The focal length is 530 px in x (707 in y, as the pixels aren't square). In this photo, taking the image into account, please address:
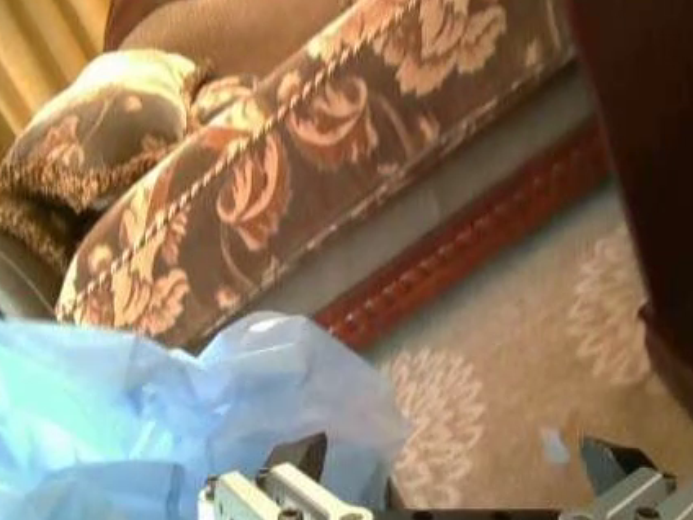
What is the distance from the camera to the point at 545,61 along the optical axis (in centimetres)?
81.1

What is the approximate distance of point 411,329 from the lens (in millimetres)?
1112

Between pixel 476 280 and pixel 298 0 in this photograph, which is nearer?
pixel 476 280

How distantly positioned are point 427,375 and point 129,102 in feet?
2.28

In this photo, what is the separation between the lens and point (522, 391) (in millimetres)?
790

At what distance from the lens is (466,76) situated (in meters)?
0.82

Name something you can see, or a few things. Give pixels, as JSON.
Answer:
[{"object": "bag", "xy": [108, 445]}]

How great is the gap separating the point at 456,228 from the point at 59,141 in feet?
2.39

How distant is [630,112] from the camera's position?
54.3cm

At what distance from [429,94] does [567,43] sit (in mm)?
230

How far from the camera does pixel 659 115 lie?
20.97 inches

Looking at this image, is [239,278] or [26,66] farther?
[26,66]

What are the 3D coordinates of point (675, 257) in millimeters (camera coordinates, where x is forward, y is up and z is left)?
(585, 3, -393)

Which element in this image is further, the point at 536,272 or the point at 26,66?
the point at 26,66

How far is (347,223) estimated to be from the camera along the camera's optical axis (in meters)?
0.89

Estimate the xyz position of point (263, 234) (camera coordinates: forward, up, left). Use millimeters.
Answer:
(891, 31, 129)

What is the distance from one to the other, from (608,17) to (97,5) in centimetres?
233.9

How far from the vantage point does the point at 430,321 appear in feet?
3.56
